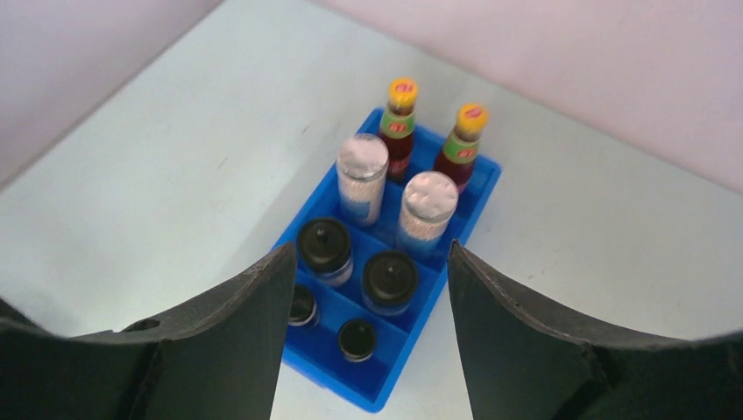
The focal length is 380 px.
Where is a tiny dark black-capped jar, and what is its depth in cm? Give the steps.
Pixel: (391, 273)
Edges: (362, 283), (417, 283)
Span in the image = 417 - 362 = 55 px
Actual span ≈ 5.9 cm
Distance = focal length × actual span / span in the image = 380 × 5.9 / 55 = 40.8 cm
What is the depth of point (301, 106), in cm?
64.7
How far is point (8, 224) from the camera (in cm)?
53.9
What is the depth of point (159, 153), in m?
0.597
